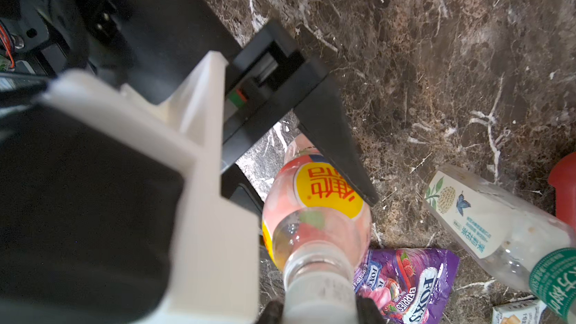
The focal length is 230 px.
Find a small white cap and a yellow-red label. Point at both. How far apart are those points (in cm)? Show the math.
Small white cap: at (320, 317), depth ~ 8.1 cm
Yellow-red label: at (322, 187), depth ~ 12.8 cm
Difference across the image ~ 4.1 cm
Depth difference = 12.8 - 8.1 = 4.7 cm
Total distance = sqrt(difference across the image**2 + depth difference**2) = sqrt(4.1**2 + 4.7**2) = 6.2 cm
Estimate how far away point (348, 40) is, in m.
0.248
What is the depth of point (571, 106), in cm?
27.6
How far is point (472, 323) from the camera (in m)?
0.385
